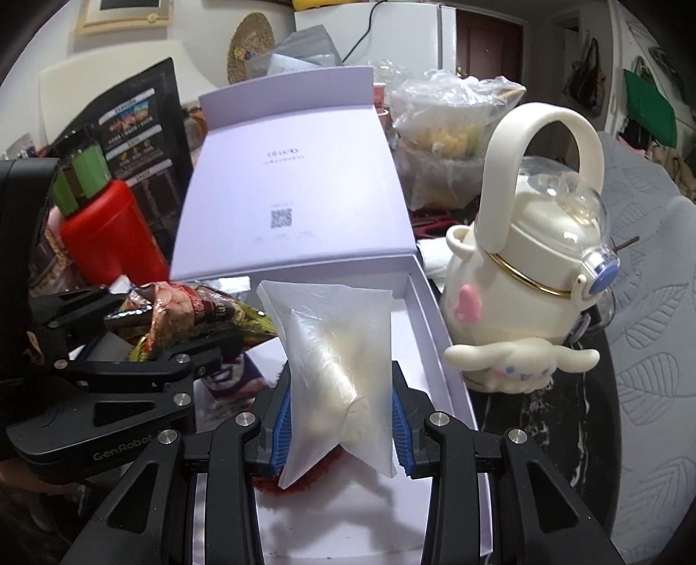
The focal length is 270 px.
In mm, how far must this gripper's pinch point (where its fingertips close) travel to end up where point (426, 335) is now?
92

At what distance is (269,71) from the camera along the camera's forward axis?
34.4 centimetres

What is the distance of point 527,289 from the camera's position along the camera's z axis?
0.350 ft

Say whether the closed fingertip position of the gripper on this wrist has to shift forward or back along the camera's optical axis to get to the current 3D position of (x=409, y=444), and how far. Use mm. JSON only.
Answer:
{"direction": "back", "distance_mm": 62}

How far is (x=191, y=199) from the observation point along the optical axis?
23.9cm

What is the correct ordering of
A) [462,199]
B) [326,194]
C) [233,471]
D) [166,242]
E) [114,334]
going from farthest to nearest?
1. [462,199]
2. [166,242]
3. [326,194]
4. [114,334]
5. [233,471]

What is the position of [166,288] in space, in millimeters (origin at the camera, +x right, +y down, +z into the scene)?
(-90, -4, 116)

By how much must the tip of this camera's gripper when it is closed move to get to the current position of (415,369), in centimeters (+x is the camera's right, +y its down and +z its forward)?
(5.8, 2.2, 7.6)

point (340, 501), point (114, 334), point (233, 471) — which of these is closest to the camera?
point (233, 471)

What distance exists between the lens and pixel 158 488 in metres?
0.041

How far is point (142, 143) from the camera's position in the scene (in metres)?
0.216

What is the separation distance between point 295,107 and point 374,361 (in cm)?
32.3

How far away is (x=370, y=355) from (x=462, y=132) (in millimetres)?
310

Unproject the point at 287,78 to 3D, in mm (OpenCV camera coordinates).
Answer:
(-66, -263, 240)

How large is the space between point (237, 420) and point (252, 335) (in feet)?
0.264

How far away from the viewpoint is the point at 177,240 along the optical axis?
22.5cm

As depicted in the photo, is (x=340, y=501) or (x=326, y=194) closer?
(x=340, y=501)

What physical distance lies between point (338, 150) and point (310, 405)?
0.249 metres

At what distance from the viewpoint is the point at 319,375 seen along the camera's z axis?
0.298 feet

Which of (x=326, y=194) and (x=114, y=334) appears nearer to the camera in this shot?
(x=114, y=334)

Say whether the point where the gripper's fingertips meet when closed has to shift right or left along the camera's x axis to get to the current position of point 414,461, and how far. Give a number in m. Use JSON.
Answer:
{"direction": "right", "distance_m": 0.019}

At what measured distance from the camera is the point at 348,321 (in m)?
0.109

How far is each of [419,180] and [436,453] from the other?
339mm

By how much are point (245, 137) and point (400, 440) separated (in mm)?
332

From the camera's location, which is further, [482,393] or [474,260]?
[482,393]

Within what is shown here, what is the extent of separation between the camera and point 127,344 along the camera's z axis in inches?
4.19

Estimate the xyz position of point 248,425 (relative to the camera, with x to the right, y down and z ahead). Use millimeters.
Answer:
(-29, 40, 73)
